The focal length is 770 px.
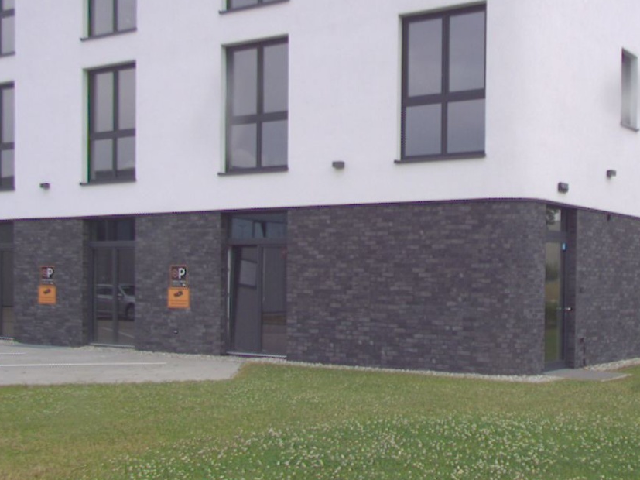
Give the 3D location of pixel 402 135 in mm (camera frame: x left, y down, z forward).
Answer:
(-1501, -1812, 13835)

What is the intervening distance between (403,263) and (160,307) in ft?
19.5

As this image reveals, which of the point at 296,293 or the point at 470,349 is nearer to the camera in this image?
the point at 470,349

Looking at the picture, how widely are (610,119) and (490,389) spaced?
661cm

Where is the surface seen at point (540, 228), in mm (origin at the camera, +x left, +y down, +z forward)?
(-3659, -196, 12497)

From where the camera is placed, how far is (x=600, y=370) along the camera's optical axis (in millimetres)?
13449

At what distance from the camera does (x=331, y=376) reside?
12.7 m

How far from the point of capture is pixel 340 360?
1418 centimetres

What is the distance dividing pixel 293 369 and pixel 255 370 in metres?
0.66

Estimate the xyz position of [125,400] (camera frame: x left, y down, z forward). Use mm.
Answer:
(2476, 2032, 10324)

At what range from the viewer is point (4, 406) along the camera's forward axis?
34.1 feet

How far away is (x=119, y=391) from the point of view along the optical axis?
37.1 feet

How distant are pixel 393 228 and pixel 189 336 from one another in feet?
17.2

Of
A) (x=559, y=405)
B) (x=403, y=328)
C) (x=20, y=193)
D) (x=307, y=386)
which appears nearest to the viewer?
(x=559, y=405)

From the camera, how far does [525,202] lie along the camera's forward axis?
12.4 meters

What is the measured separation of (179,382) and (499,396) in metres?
5.23

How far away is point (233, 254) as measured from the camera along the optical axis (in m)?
16.2

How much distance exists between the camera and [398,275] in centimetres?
1358

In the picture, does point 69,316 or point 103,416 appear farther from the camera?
point 69,316

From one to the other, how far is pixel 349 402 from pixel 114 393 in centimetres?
346

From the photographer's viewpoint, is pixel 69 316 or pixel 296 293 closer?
pixel 296 293

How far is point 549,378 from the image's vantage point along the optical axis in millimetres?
12171

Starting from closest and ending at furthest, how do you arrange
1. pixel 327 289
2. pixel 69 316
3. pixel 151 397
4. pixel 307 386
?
pixel 151 397, pixel 307 386, pixel 327 289, pixel 69 316
